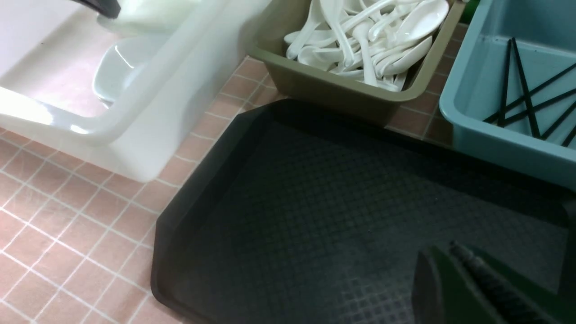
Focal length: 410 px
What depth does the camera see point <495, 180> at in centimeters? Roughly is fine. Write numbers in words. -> forty-seven centimetres
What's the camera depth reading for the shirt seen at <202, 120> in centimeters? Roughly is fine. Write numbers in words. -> not visible
